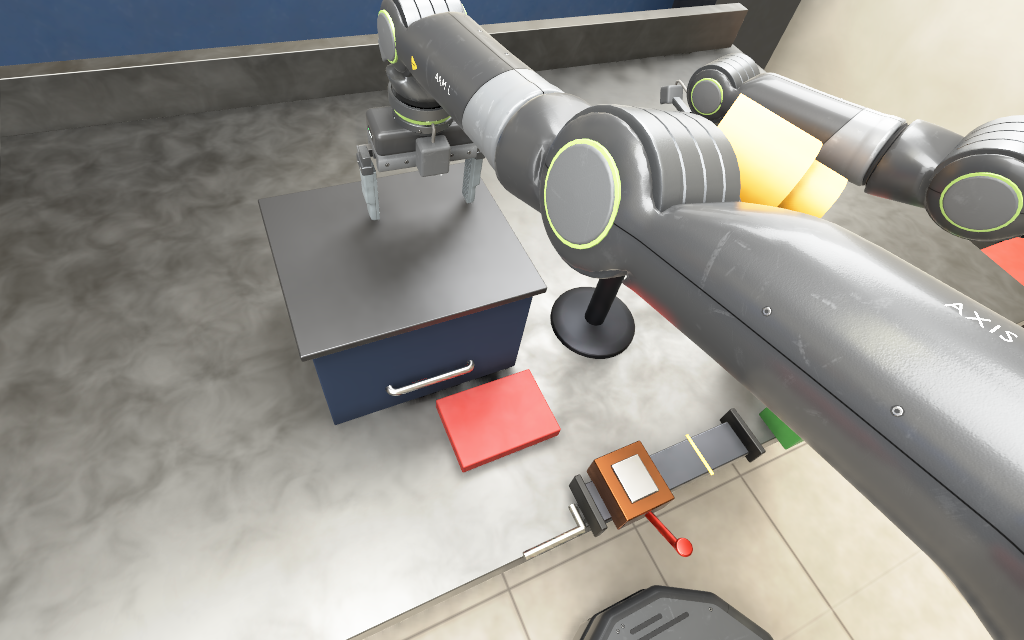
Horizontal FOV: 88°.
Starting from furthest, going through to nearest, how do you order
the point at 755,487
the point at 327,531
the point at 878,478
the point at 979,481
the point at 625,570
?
1. the point at 755,487
2. the point at 625,570
3. the point at 327,531
4. the point at 878,478
5. the point at 979,481

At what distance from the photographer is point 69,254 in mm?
783

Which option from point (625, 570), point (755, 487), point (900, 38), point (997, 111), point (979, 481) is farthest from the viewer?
point (900, 38)

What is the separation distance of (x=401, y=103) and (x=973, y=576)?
513mm

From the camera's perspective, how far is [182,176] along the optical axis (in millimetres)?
906

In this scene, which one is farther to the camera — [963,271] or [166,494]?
[963,271]

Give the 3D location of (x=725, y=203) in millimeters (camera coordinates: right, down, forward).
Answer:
(111, -61, 275)

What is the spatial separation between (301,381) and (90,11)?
80.40 inches

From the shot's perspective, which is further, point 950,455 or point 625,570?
point 625,570

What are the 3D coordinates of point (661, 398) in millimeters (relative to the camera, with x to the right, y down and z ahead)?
(219, 115, 772)

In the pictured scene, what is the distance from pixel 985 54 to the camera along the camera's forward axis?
7.198ft

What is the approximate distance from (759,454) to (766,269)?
0.57 m

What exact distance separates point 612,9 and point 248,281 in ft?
8.73

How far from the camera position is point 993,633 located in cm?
17.8

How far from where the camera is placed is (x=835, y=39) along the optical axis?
107.11 inches

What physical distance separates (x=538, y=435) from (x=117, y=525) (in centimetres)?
49.0

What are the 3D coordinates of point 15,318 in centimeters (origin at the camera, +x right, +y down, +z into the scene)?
(-67.1, -0.2, 71.2)

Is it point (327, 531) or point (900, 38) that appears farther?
point (900, 38)

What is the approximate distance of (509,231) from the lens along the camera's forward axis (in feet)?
2.17

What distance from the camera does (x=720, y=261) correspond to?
23.2 centimetres

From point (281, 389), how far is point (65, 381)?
0.26 meters

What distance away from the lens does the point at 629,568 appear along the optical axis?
1.44 meters

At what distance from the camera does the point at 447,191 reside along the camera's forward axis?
27.19 inches
